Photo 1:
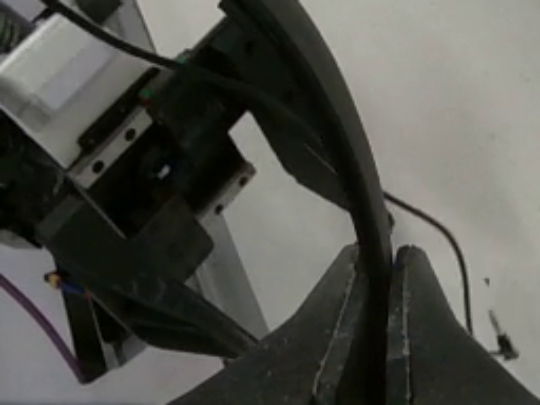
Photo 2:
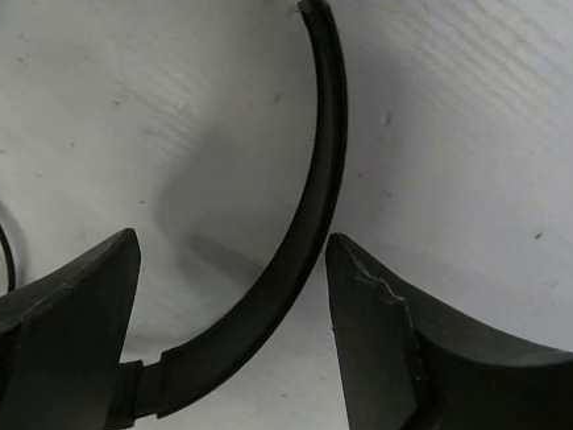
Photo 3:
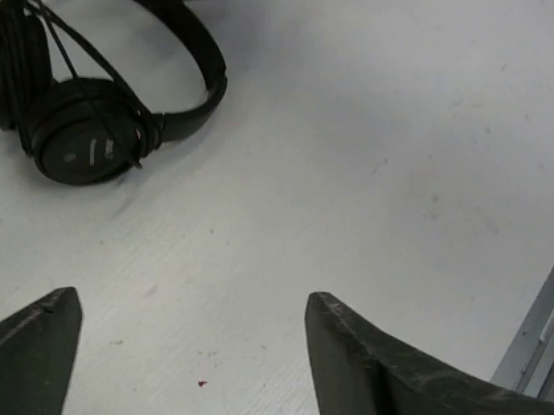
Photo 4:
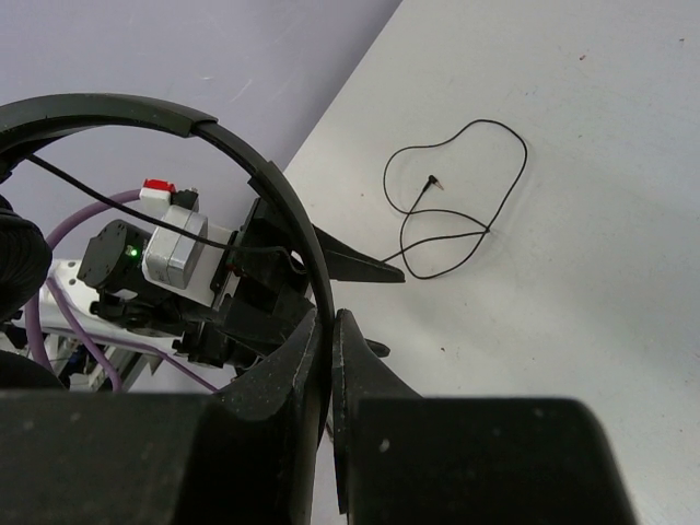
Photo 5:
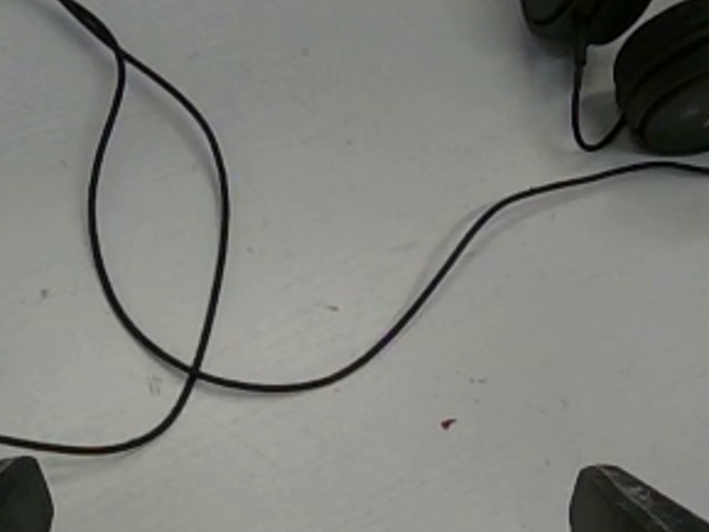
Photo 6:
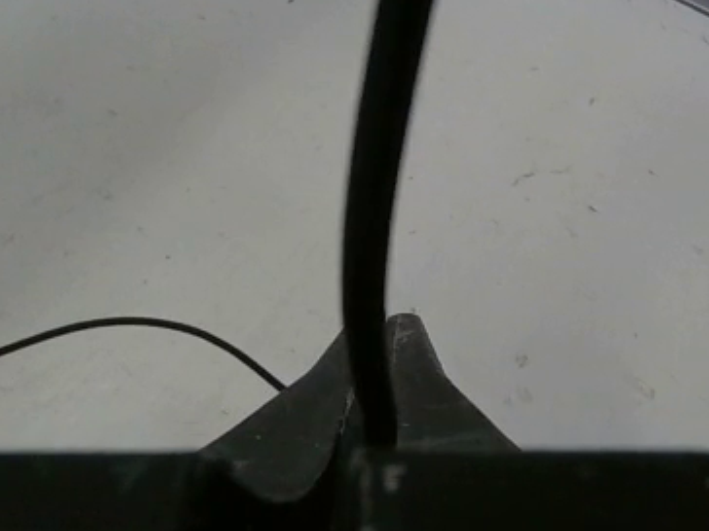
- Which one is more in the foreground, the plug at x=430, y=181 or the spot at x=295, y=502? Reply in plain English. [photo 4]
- Of the plug at x=430, y=181 and the spot at x=295, y=502, nearest the camera position is the spot at x=295, y=502.
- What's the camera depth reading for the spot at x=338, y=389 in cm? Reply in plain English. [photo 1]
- The z-distance from the camera to the spot at x=338, y=389 is 8.4 centimeters.
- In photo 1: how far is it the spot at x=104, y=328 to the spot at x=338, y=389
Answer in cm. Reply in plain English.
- The Euclidean distance from the spot at x=104, y=328 to the spot at x=338, y=389 measures 61.9 centimeters.
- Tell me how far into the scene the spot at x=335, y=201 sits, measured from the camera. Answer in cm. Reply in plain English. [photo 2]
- The spot at x=335, y=201 appears at a camera distance of 14.5 centimeters.
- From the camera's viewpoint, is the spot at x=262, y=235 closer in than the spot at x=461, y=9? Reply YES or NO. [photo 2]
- NO
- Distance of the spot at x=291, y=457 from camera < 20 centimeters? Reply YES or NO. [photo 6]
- YES
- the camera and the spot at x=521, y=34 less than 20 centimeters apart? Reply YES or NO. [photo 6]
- NO
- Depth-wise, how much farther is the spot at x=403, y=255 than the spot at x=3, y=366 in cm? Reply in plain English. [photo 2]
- Along the optical axis, the spot at x=403, y=255 is offset behind the spot at x=3, y=366 by 9.0 centimeters.
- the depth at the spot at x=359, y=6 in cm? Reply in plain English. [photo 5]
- The z-distance from the camera to the spot at x=359, y=6 is 38.0 centimeters.
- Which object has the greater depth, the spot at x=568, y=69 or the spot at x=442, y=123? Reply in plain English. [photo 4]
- Looking at the spot at x=568, y=69 and the spot at x=442, y=123, the one further back is the spot at x=442, y=123.
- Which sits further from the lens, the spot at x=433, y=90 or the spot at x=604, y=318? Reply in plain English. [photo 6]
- Between the spot at x=433, y=90 and the spot at x=604, y=318, the one that lies farther from the camera is the spot at x=433, y=90.
